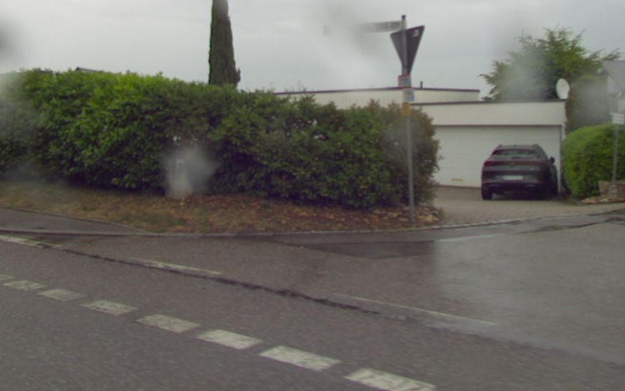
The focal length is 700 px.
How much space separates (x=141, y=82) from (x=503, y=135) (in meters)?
15.3

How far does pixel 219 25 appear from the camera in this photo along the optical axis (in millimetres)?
30046

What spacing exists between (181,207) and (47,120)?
3653 mm

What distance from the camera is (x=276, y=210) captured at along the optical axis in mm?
10618

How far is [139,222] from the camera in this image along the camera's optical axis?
408 inches

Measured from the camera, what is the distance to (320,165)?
1058 centimetres

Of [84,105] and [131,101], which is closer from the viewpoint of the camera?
[131,101]

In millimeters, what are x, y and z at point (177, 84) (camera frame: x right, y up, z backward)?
(-2344, 1859, -11849)

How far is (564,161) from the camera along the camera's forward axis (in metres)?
19.0

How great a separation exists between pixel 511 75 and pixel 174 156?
2310 cm

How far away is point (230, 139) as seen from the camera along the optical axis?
10762 millimetres

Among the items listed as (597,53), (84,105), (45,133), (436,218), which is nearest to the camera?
(436,218)

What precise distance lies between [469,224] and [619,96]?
15751 mm

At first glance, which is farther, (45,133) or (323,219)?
(45,133)

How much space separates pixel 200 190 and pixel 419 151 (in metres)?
3.58

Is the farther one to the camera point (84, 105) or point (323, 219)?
point (84, 105)

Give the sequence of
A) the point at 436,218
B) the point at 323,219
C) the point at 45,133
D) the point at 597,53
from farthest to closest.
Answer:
the point at 597,53, the point at 45,133, the point at 436,218, the point at 323,219

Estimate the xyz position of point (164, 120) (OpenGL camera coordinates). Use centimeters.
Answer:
(-244, 119, -1137)

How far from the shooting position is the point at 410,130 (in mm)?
11263

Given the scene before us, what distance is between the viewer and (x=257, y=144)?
1070 cm

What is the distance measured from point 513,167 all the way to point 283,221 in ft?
34.8

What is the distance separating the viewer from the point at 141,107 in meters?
11.4

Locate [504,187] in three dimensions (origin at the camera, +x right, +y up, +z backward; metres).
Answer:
(5.14, 0.23, -19.44)
